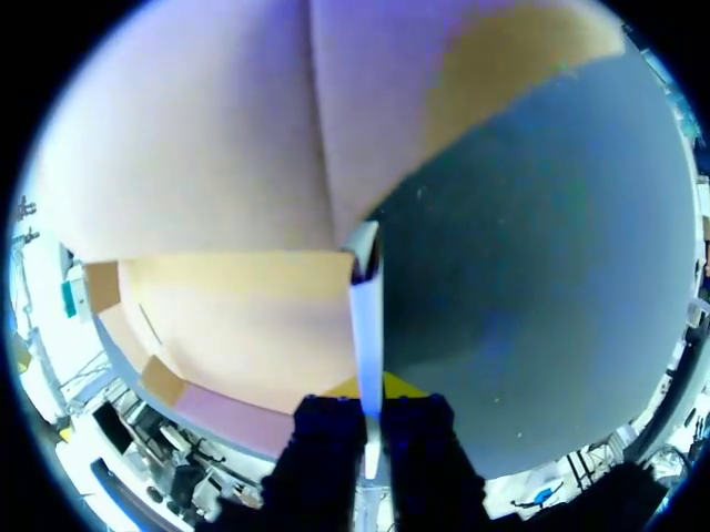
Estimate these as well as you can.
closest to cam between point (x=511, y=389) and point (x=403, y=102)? The nearer to the camera, of point (x=511, y=389) and point (x=403, y=102), is point (x=403, y=102).
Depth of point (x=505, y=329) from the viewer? Point (x=505, y=329) sits 12.1 cm from the camera.
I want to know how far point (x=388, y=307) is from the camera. In camera coordinates, point (x=388, y=307) has a depth of 12.6 cm.
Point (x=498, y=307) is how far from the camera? The camera sees point (x=498, y=307) at a depth of 11.8 cm.
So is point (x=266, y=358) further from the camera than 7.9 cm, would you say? yes
